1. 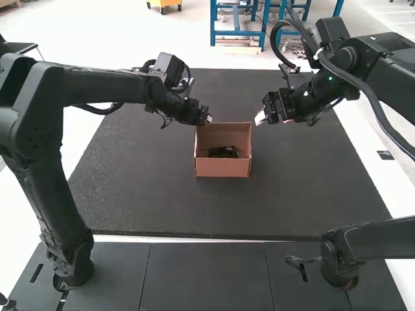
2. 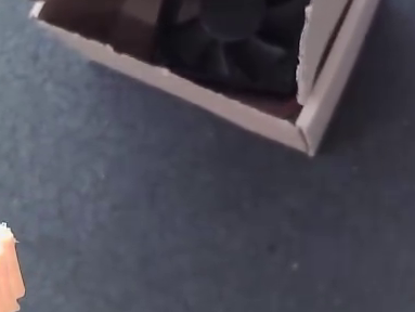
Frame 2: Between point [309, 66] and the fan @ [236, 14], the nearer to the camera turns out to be point [309, 66].
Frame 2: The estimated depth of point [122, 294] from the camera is 38.5 centimetres.
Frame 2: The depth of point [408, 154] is 35.9 centimetres.
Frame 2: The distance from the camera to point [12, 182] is 41.4 centimetres.
